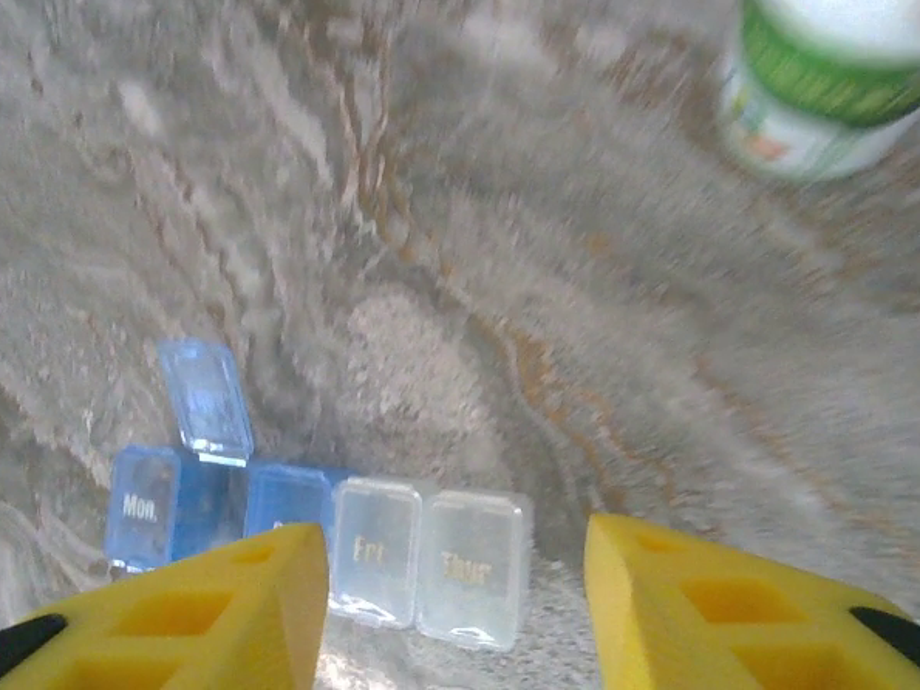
Q: Turning the picture 90 degrees clockwise into portrait, which half would hold the bottle near (834, 56), the bottom or top?
A: bottom
Q: Is the bottle near (834, 56) lost if only the right half of the frame is kept?
A: no
